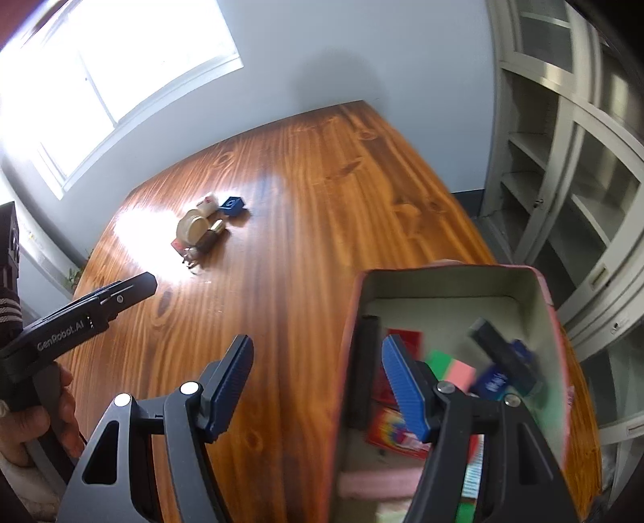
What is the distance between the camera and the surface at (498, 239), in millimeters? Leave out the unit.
1051
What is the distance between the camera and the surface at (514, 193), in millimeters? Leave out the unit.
834
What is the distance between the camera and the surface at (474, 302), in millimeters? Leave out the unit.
218
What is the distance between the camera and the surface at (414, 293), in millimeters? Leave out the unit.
231
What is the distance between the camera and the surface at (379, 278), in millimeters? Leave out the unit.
215
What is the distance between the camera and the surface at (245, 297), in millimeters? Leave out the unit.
300
